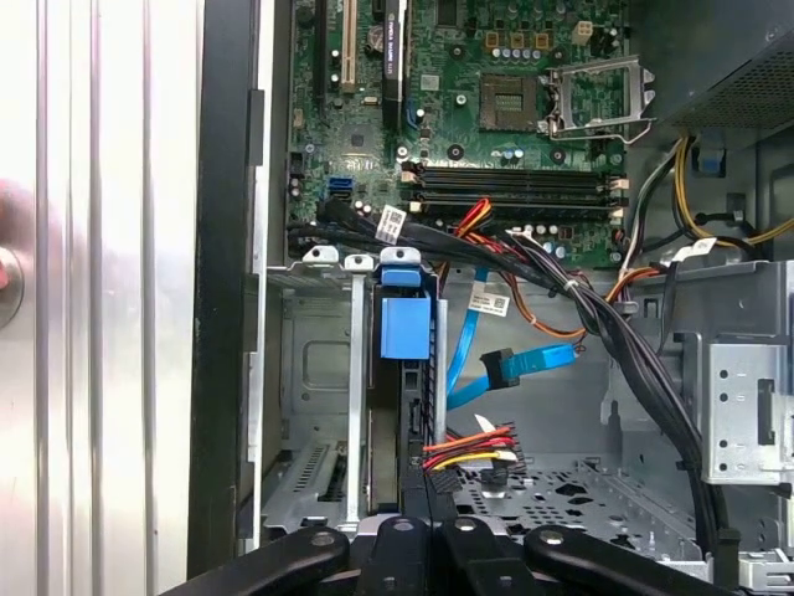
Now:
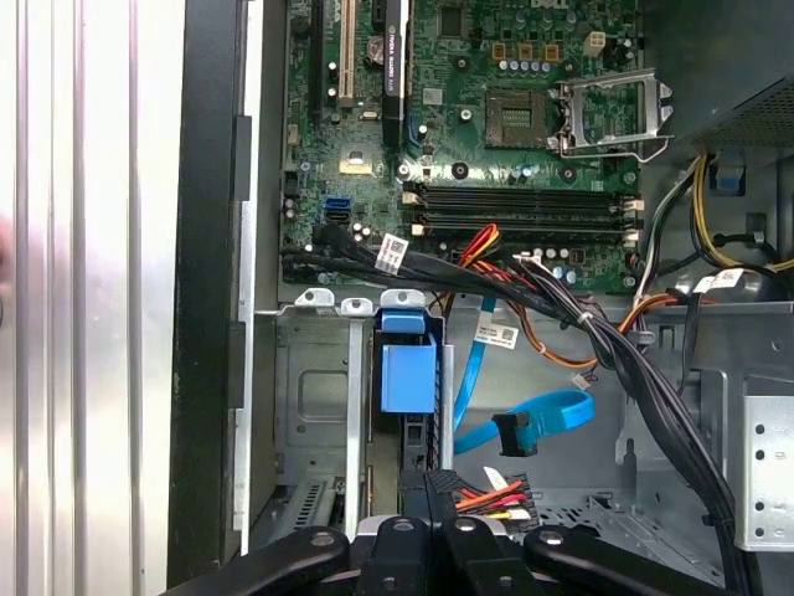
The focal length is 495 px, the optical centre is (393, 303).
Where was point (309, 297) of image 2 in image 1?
[315, 254]
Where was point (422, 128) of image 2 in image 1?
[420, 112]
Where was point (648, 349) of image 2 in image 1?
[632, 318]
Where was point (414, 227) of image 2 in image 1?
[412, 204]
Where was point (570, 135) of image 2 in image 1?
[559, 119]
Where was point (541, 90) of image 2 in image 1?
[532, 76]
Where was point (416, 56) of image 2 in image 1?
[414, 44]
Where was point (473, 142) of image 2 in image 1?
[468, 125]
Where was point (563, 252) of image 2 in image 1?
[553, 229]
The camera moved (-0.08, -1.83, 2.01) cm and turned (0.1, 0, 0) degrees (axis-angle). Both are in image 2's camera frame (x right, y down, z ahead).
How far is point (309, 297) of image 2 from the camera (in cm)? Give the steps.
Same point in image 1: (315, 254)
Lens distortion: small
Corrected for the turn = (315, 254) rotated by (-0.1, 0, 0) degrees = (315, 255)
Parallax in y = 255 - 297 = -42 px
Pixels from centre = 255 - 303 = -48 px
Depth = (focal length × move down - pixels from centre × move ahead) / parallax = (495 × (-1.83) - (-48) × 2.01) / (-42) = (-905.85 - (-96.48)) / (-42) = -809.37 / (-42) = 19.3 cm
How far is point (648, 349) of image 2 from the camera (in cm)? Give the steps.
Same point in image 1: (632, 318)
Lens distortion: small
Corrected for the turn = (632, 318) rotated by (-0.1, 0, 0) degrees = (632, 319)
Parallax in y = 319 - 349 = -30 px
Pixels from centre = 319 - 303 = 16 px
Depth = (focal length × move down - pixels from centre × move ahead) / parallax = (495 × (-1.83) - 16 × 2.01) / (-30) = (-905.85 - 32.16) / (-30) = -938.01 / (-30) = 31.3 cm
